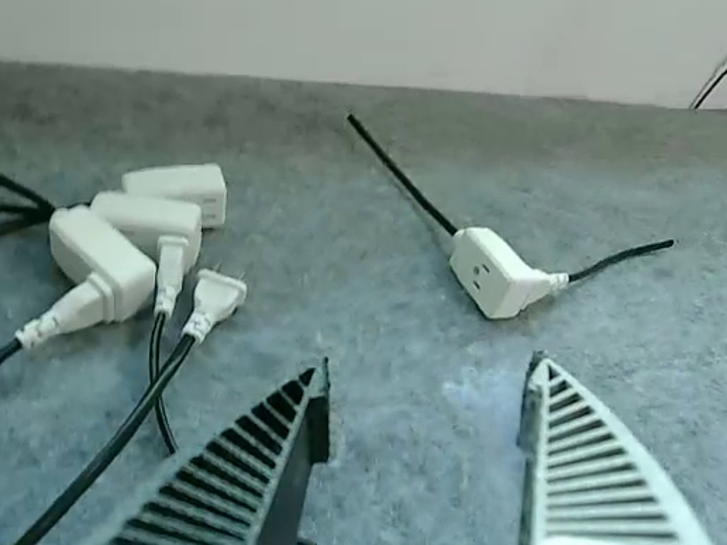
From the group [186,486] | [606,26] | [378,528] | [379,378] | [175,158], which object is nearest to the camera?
[186,486]

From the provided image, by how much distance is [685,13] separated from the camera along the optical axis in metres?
0.56

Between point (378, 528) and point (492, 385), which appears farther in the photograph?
point (492, 385)

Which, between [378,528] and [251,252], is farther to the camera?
[251,252]

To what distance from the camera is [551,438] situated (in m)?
0.09

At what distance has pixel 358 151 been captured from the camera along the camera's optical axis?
0.42 meters

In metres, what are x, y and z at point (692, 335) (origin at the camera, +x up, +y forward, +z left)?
(-0.037, 0.371, -0.191)

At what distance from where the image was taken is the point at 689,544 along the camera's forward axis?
75 millimetres

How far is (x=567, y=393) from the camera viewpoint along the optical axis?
0.10 meters

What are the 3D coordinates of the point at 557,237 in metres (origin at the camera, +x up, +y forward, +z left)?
(0.023, 0.411, -0.125)

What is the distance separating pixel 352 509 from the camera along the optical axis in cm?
23.9

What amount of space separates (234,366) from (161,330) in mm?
34

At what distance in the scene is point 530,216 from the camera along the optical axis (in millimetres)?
421

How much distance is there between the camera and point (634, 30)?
0.56 meters

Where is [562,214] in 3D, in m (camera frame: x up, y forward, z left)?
(0.039, 0.433, -0.135)

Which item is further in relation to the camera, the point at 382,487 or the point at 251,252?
the point at 251,252

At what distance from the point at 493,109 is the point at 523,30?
6.7cm

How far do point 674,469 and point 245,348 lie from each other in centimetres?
20.4

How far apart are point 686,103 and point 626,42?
0.13m

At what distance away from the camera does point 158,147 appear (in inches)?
14.70

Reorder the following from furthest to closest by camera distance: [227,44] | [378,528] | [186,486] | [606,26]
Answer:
[606,26] → [227,44] → [378,528] → [186,486]

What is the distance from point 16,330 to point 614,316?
305 millimetres

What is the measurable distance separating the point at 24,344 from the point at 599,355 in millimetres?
271
